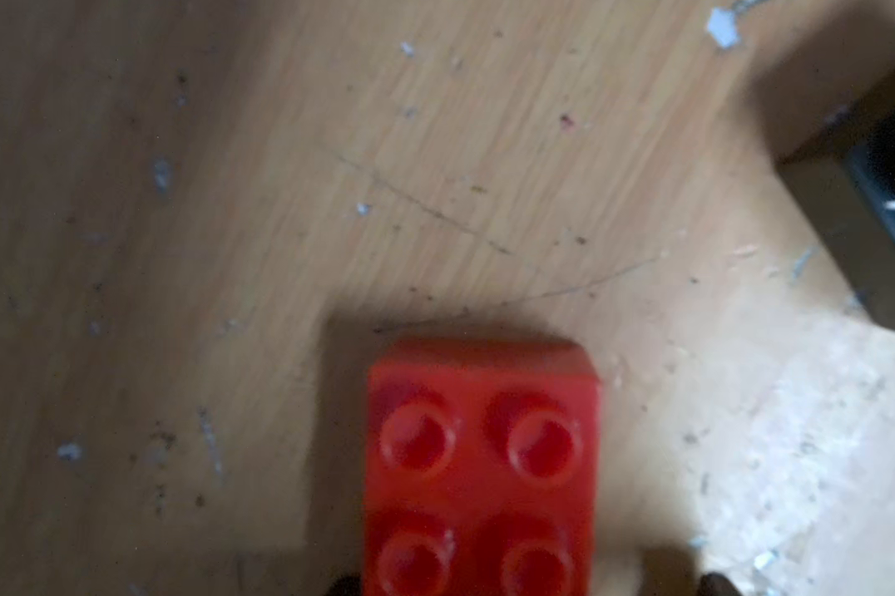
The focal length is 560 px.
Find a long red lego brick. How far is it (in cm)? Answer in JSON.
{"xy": [475, 540], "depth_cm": 7.4}
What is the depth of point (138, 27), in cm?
8.5
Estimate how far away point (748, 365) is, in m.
0.093
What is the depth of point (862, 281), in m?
0.088
